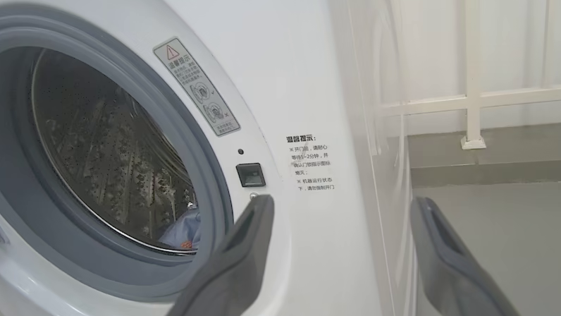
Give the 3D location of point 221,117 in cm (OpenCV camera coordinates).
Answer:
(-4.6, -3.2, 28.1)

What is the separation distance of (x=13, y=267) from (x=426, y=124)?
99.3cm

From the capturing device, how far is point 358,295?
0.293 metres

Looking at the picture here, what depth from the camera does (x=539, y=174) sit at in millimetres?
834

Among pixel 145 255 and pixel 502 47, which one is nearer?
pixel 145 255

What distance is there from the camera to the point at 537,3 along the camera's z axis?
76.8 cm

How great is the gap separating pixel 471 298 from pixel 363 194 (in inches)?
7.58

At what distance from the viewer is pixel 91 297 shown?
0.478m

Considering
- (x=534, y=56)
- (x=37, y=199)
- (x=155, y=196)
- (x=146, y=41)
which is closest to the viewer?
(x=146, y=41)

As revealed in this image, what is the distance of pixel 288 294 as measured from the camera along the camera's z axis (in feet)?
1.058

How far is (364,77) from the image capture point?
0.264 m

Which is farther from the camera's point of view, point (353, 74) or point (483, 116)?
point (483, 116)

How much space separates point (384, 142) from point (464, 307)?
288 millimetres

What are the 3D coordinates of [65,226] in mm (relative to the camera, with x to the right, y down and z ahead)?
(-275, 87, 480)

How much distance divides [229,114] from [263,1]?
0.310 feet

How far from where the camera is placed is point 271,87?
235 millimetres

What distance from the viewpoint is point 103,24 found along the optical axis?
27.8 cm

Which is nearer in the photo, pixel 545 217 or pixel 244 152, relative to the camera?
pixel 244 152

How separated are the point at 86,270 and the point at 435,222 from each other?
0.474 metres

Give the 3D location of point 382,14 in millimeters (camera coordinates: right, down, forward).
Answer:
(114, -164, 373)

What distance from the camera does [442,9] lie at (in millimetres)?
849

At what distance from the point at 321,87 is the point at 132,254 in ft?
1.300

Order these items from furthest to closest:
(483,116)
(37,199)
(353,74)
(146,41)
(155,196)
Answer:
(483,116)
(155,196)
(37,199)
(146,41)
(353,74)
